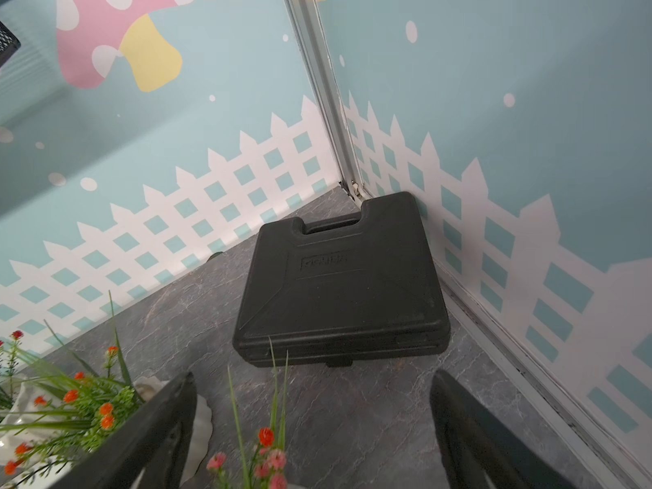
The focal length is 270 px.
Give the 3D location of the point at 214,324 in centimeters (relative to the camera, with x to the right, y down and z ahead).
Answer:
(-16.9, 11.2, 41.0)

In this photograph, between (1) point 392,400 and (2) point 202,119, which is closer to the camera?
(1) point 392,400

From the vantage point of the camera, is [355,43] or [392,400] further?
[355,43]

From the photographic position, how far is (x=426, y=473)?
0.240 meters

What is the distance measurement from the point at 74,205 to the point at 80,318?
0.790 feet

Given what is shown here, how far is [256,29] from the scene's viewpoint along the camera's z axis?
37.9cm

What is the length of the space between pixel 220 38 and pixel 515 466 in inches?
18.79

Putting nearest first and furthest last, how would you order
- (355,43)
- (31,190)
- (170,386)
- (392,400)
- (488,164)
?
(170,386), (488,164), (392,400), (355,43), (31,190)

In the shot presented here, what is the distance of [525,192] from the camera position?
0.671ft

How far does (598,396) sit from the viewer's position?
9.63 inches

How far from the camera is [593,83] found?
0.136m

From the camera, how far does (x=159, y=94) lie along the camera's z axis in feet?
1.236

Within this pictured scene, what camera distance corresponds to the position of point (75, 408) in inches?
8.61

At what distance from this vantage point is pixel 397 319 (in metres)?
0.264

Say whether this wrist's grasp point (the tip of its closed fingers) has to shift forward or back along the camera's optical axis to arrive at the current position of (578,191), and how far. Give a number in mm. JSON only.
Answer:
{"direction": "forward", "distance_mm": 72}

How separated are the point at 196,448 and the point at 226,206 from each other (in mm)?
352

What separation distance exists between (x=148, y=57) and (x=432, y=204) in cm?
41.4

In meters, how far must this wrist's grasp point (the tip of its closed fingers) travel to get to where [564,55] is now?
0.190

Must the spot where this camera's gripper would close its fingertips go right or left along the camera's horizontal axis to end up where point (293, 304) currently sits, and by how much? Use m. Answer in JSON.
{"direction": "left", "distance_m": 0.034}

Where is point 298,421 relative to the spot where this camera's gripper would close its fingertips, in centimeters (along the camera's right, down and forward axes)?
(-2.6, 12.6, 19.8)

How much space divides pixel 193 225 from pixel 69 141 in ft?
0.680

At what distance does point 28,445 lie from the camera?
19.7 cm

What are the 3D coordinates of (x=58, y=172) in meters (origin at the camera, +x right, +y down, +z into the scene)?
(-0.394, -0.099, 0.382)

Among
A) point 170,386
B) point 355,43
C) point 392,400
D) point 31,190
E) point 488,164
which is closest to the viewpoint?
point 170,386

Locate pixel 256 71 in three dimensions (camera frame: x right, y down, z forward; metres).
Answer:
(-0.108, -0.247, 0.409)

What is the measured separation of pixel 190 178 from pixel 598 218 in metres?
0.499

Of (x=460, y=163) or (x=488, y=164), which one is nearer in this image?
(x=488, y=164)
